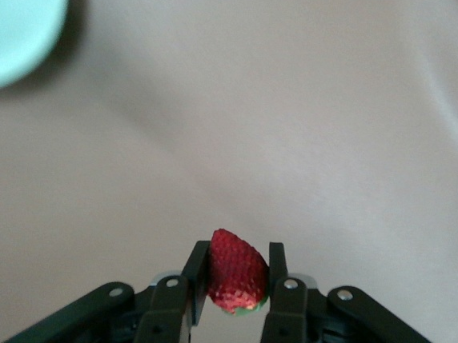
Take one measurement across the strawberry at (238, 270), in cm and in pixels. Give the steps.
Real span ≈ 3.3 cm
Endpoints: (237, 314), (239, 238)
Span in pixels = √((239 - 237)² + (314 - 238)²) = 76 px
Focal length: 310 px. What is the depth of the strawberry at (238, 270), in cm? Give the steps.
Depth = focal length × real span / span in pixels = 310 × 3.3 / 76 = 13.5 cm
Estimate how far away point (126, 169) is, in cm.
33.1
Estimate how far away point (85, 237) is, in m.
0.339
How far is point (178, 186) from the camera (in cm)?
34.2
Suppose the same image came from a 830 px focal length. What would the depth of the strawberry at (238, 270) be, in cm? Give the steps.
Depth = focal length × real span / span in pixels = 830 × 3.3 / 76 = 36.0 cm
